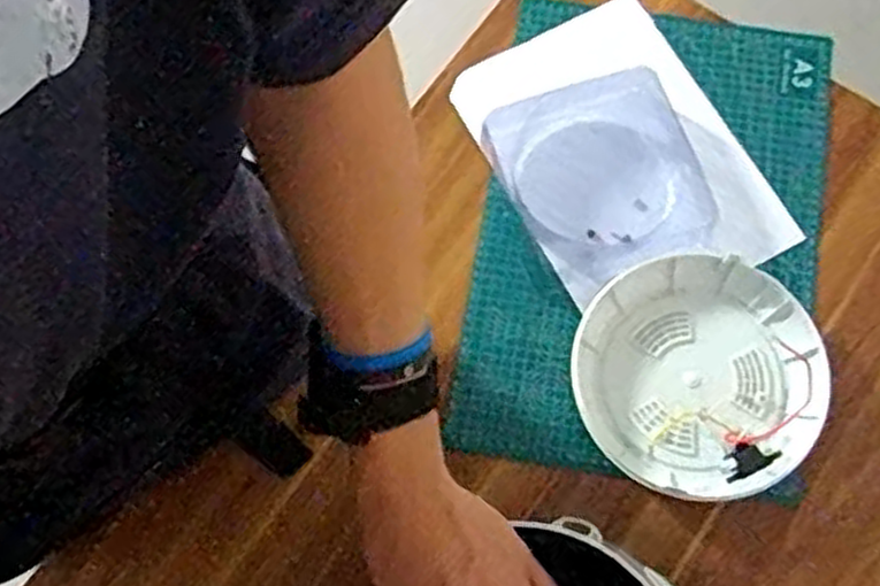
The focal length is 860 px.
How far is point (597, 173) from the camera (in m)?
0.76
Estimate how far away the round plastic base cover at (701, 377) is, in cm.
73.0
